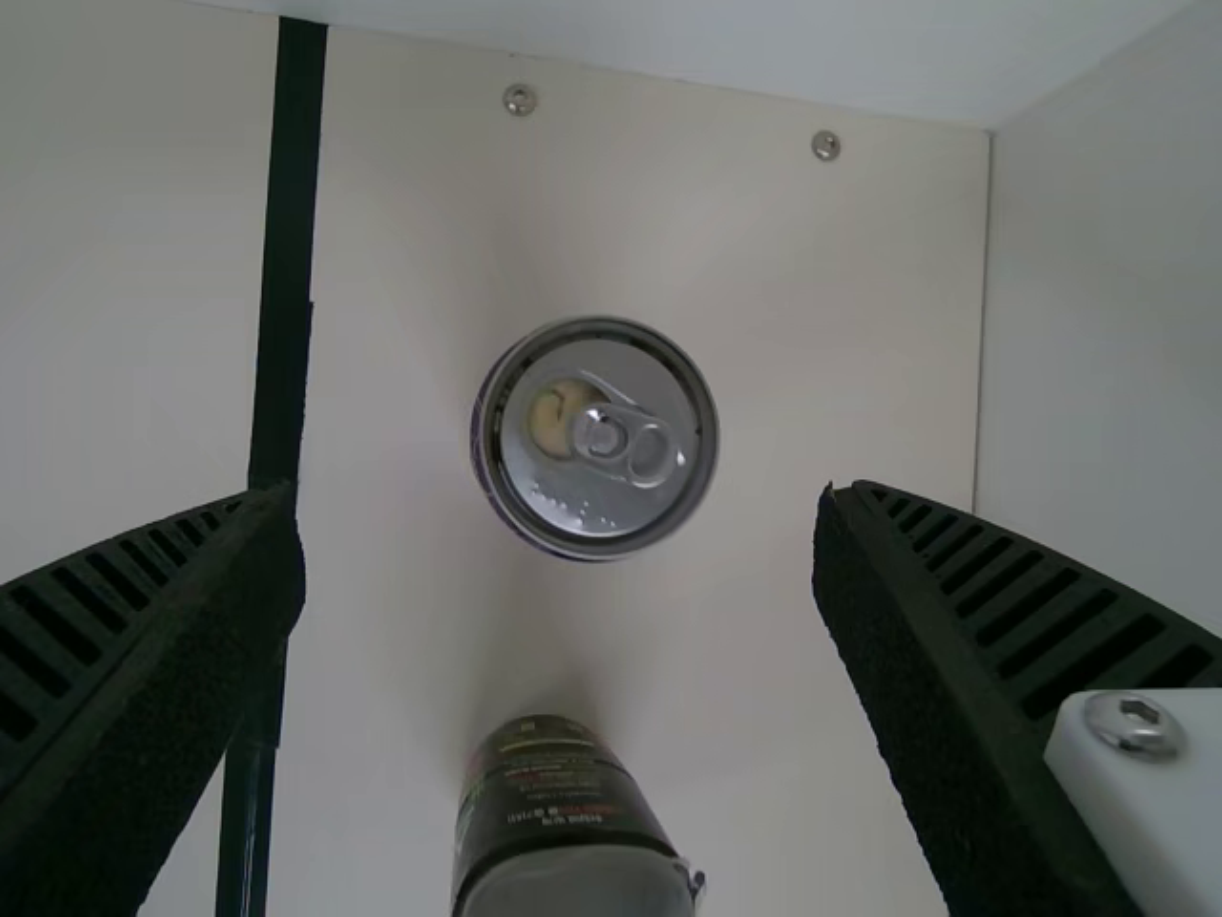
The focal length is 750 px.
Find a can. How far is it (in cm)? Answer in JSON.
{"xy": [596, 415], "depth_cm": 16.8}
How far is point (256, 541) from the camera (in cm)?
10.1
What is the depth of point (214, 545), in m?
0.096
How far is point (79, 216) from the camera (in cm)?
28.6
